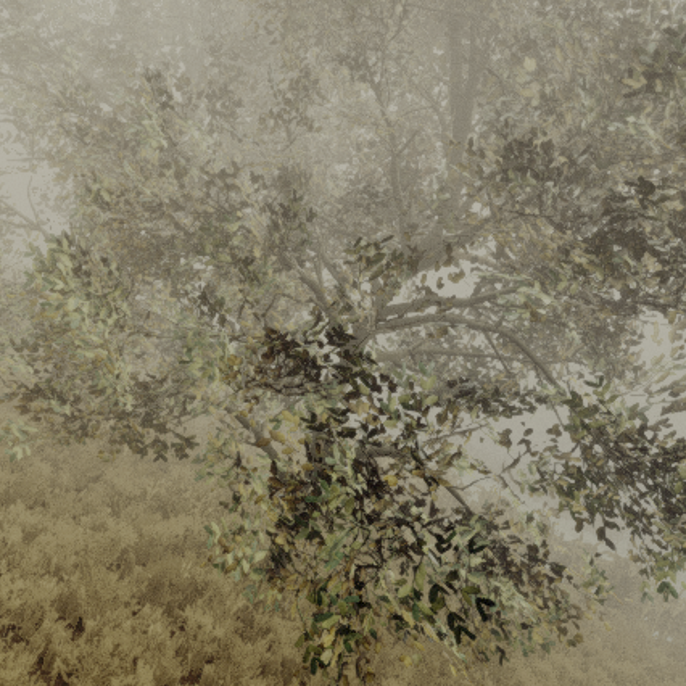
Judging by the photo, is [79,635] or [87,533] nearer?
[79,635]

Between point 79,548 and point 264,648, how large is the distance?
8.52 feet

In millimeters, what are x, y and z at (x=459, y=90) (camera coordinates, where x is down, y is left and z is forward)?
(-4217, -1945, 8235)

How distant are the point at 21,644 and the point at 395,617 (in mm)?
3474

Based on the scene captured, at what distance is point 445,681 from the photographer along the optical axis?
751 cm

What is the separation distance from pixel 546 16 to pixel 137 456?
10398mm

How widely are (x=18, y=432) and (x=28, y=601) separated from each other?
2345mm

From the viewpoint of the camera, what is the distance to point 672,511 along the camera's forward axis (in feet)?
18.5

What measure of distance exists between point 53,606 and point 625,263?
697 cm

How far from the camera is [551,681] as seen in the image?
29.2 feet

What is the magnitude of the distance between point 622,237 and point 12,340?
7.94 metres

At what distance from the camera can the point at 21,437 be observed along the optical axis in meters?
6.91

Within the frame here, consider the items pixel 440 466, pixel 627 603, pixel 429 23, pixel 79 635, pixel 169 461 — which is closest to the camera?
pixel 440 466

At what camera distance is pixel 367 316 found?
5868 millimetres

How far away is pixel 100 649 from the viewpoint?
519 cm

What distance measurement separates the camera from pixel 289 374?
4842 mm

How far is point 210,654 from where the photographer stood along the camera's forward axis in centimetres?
623

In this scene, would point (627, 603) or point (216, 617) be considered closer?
point (216, 617)

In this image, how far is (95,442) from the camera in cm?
1000

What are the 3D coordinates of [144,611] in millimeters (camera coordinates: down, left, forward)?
(3044, 2289, 6215)

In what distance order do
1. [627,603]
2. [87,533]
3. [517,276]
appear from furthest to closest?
[627,603]
[87,533]
[517,276]
